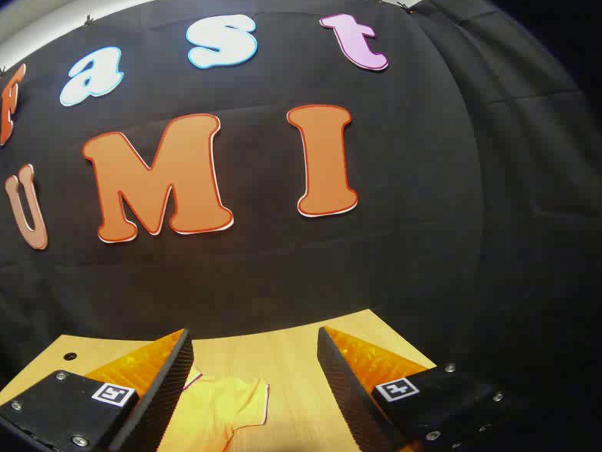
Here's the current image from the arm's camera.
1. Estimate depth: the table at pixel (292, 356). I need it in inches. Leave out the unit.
20.8
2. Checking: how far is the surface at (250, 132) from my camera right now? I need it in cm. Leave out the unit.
50.6
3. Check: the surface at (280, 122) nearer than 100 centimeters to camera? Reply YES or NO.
YES
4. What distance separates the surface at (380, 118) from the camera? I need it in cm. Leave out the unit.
57.4
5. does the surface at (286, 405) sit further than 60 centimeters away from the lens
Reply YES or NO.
NO
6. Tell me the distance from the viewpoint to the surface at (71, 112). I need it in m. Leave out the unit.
0.364
